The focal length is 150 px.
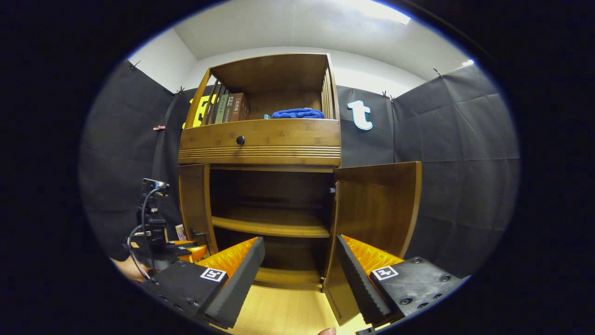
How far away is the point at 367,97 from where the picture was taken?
3.278 ft

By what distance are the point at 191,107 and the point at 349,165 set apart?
98.1 centimetres

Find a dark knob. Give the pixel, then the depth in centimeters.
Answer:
(240, 139), 39.8 centimeters

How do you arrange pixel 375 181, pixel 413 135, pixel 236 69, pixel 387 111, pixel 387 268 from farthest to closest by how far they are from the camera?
pixel 387 111
pixel 413 135
pixel 236 69
pixel 375 181
pixel 387 268

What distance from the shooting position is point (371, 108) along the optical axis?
0.995 metres

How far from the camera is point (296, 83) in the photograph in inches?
28.10

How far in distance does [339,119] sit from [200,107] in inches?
39.78

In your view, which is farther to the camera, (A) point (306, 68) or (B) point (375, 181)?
(A) point (306, 68)

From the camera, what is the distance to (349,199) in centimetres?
31.1

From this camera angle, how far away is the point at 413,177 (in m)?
0.129

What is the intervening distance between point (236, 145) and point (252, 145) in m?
0.054

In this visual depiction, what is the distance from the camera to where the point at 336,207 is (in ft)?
1.250

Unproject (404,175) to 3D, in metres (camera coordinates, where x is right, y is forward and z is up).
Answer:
(0.126, 0.145, -0.006)

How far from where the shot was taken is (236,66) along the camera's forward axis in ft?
1.656

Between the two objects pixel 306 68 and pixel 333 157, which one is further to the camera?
pixel 306 68

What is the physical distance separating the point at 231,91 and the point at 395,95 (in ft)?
4.595

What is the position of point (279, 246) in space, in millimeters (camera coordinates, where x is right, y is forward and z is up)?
(-115, 772, -506)

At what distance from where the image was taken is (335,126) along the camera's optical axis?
0.412 meters

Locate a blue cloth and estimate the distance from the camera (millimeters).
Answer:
(297, 113), 496 millimeters
